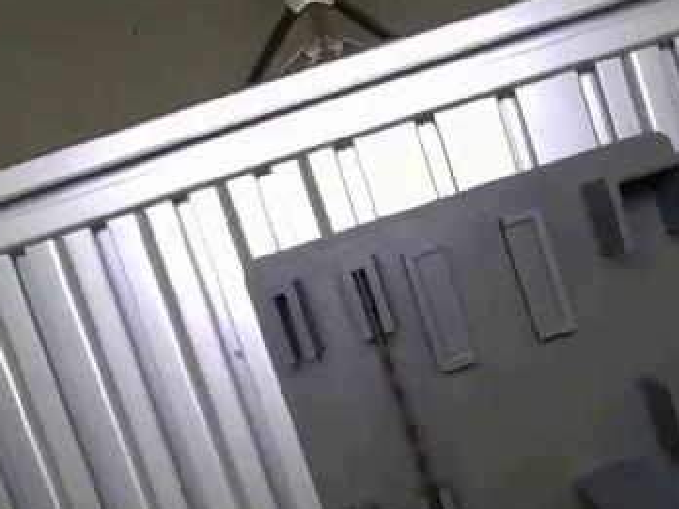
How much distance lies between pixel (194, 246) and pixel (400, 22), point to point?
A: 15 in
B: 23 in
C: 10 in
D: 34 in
D: 34 in
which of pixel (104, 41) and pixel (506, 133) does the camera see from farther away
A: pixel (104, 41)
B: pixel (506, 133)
A: pixel (104, 41)
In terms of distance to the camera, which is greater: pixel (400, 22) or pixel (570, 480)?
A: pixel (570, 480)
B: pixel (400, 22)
B: pixel (400, 22)
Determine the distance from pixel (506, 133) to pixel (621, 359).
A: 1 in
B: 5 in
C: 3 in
B: 5 in
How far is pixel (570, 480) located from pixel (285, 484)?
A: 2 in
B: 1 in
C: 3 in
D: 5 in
D: 5 in
